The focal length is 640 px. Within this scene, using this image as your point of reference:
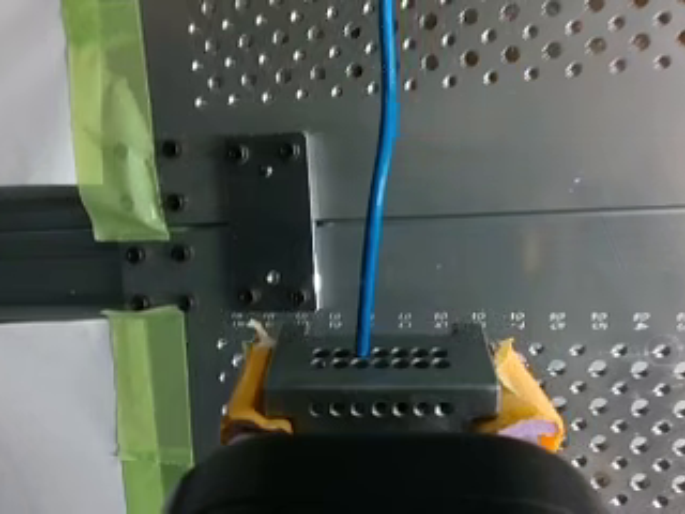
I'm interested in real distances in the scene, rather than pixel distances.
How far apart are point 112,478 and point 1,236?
0.171 m

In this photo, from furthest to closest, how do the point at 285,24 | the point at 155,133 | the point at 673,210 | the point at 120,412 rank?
the point at 120,412 → the point at 155,133 → the point at 285,24 → the point at 673,210

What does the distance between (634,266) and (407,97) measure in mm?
143

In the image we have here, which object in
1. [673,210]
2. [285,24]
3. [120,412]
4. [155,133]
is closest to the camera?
[673,210]

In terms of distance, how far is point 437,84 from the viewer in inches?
13.07

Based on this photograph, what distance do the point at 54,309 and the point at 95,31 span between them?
17.3 cm

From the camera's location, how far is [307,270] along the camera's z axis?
358 mm

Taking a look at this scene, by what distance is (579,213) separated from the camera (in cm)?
32.0

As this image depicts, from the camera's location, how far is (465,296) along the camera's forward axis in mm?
340

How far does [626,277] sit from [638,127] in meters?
0.073

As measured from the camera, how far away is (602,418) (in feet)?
1.072

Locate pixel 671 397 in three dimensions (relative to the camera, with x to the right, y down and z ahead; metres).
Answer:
(0.165, 0.070, 0.316)

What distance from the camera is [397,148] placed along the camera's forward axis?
1.119ft

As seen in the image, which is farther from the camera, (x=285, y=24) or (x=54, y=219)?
(x=54, y=219)

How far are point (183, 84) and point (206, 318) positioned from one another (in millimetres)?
134

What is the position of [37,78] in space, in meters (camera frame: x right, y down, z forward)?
(-0.181, -0.106, 0.396)

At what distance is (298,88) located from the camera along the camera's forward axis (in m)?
0.353

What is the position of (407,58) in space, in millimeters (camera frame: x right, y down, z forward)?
(34, -102, 334)

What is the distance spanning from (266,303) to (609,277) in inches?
7.23

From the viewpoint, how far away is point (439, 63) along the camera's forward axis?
33.0cm

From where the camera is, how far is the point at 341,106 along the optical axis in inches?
13.66

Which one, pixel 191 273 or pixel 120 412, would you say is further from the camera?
pixel 120 412

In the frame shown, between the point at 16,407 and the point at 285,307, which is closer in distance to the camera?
the point at 285,307
